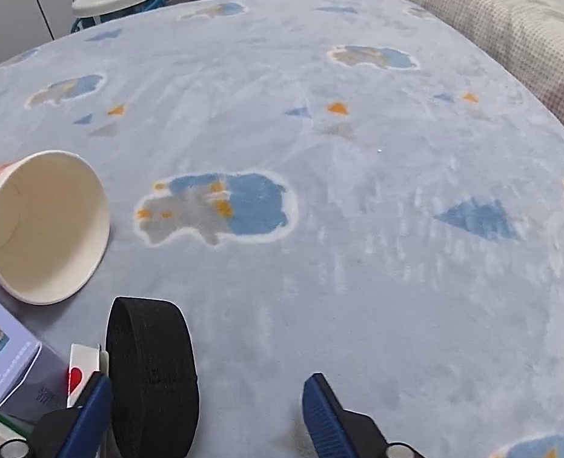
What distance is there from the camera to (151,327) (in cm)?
11.1

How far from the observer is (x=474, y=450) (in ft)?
0.39

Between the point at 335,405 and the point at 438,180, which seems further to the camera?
the point at 438,180

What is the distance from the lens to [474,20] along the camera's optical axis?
1.288ft

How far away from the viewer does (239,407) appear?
13.2cm

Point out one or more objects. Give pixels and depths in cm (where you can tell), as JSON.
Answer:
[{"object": "paper cup", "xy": [32, 237], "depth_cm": 13.7}, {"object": "black band roll", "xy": [153, 382]}]

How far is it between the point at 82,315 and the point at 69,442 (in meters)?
0.10

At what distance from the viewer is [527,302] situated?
0.536 feet

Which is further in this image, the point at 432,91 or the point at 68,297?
the point at 432,91

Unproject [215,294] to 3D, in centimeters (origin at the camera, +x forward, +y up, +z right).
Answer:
(16.4, -2.9, -3.0)

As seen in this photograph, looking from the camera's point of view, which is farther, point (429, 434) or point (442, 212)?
point (442, 212)

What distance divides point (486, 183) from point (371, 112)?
0.09m

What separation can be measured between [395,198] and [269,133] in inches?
3.57

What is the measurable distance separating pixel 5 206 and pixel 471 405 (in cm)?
21.0

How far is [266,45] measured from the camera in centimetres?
33.4

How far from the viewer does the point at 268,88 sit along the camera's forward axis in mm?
278

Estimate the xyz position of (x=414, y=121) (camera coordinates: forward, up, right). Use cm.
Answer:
(25.3, 8.0, 9.9)

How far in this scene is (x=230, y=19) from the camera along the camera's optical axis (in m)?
0.39
